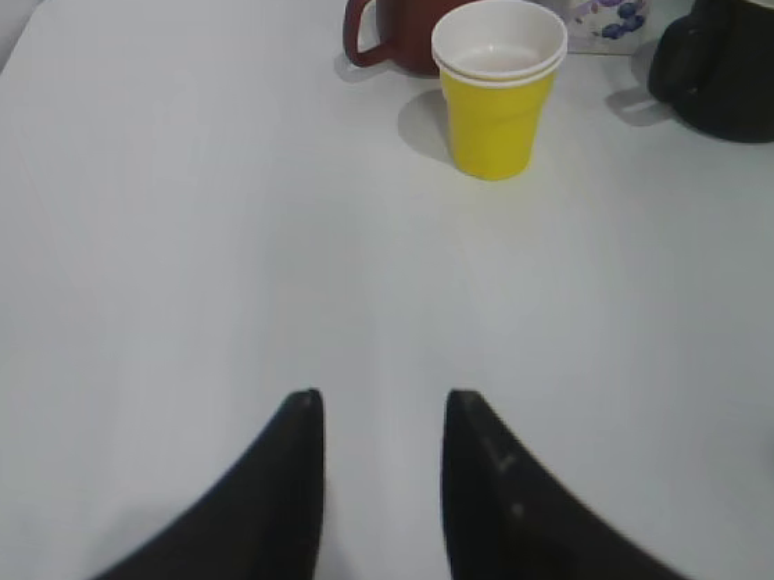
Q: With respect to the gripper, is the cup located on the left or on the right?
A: Right.
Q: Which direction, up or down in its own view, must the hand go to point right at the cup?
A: Up.
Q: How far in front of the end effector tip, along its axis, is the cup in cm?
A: 25.8 cm.
